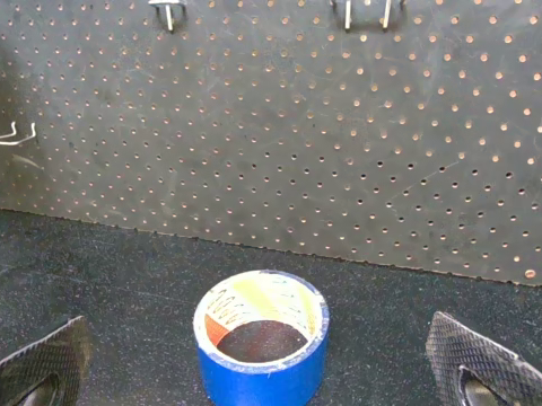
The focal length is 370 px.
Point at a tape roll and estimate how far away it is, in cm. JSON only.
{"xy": [269, 297], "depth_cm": 28.7}
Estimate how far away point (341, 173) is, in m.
0.337
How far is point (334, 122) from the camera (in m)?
0.319
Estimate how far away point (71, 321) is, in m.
0.089
